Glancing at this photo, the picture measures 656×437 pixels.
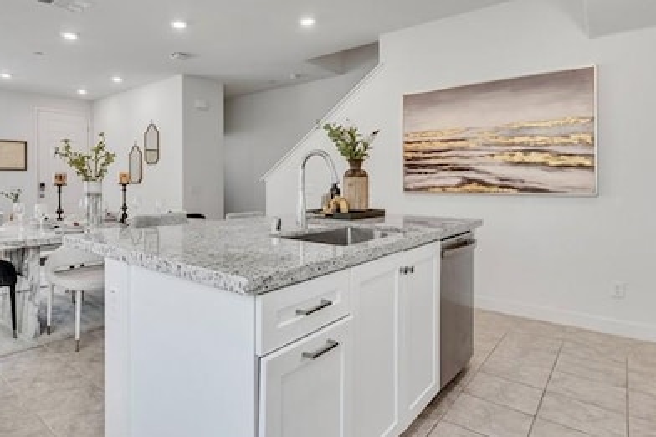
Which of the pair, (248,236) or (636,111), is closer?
(248,236)

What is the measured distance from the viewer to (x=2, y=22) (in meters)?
3.48

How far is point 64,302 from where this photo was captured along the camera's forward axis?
3677mm

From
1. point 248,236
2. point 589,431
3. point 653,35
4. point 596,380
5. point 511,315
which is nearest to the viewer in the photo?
point 248,236

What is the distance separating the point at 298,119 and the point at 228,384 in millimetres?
6180

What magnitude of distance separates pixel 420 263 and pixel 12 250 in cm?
280

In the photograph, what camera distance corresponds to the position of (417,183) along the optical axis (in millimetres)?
4273

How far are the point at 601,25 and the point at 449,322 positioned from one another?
2564 mm

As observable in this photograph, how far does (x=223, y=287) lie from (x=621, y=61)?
3.56 meters

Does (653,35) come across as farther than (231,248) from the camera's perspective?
Yes

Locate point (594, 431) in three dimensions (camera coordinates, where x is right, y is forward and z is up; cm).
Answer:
(116, 227, -94)

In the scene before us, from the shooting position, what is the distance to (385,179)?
14.7ft

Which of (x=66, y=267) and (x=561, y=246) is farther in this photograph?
(x=561, y=246)

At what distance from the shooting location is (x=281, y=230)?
6.59ft

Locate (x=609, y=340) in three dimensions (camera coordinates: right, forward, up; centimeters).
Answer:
(190, 350, -82)

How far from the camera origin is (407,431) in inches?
84.0

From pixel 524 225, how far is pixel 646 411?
5.40ft

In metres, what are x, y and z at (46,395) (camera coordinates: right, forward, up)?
(-1.50, 2.14, -0.94)

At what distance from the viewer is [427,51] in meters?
4.16

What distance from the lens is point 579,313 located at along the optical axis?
374 cm

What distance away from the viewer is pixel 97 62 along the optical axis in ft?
16.4

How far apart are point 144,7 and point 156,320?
3173 mm

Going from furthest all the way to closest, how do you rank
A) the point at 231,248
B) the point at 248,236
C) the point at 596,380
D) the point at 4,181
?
1. the point at 4,181
2. the point at 596,380
3. the point at 248,236
4. the point at 231,248
